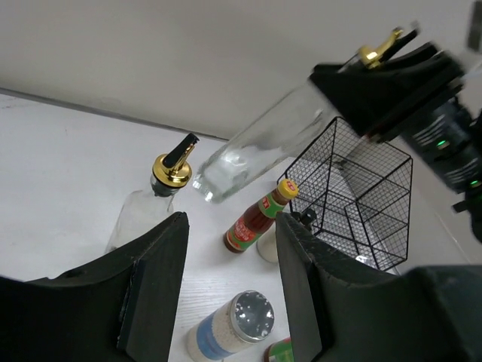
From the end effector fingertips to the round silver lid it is twenty-four centimetres.
